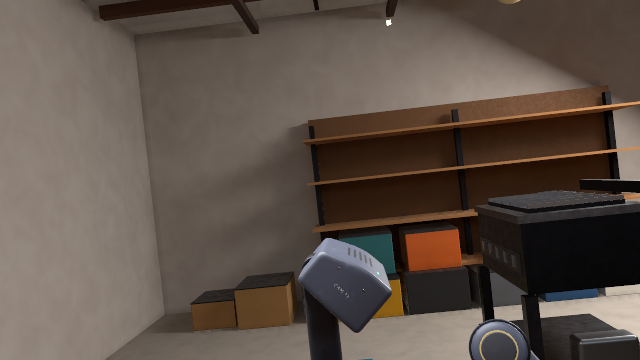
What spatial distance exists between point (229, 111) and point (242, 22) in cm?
129.3

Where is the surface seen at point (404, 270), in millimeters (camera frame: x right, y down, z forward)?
(1043, 1117, 6386)

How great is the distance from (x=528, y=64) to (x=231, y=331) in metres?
5.355

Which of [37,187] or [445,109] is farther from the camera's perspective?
[445,109]

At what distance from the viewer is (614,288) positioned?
19.592 ft

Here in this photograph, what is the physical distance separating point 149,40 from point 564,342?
21.431ft

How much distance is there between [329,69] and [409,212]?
2318mm

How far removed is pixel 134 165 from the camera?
706.0 cm

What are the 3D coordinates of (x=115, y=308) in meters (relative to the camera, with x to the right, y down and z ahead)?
(-2.399, 1.507, 6.071)

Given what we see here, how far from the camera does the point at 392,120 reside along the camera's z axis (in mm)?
7162

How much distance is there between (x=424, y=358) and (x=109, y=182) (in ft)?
13.630

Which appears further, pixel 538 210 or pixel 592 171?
pixel 592 171

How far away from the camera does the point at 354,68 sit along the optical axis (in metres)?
7.365

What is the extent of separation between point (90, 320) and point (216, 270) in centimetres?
222.5

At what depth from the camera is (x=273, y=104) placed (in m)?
7.434

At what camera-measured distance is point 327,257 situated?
2.091ft

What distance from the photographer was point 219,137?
7.482 meters

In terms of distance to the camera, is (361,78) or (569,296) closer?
(569,296)

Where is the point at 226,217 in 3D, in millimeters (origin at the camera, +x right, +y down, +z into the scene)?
(-1352, 542, 7485)

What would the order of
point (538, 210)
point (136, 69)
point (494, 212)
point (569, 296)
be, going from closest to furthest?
point (538, 210) → point (494, 212) → point (569, 296) → point (136, 69)

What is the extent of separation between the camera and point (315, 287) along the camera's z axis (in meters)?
0.635

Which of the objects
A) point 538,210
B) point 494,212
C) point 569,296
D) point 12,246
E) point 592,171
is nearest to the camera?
point 538,210

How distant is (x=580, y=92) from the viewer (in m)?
7.017
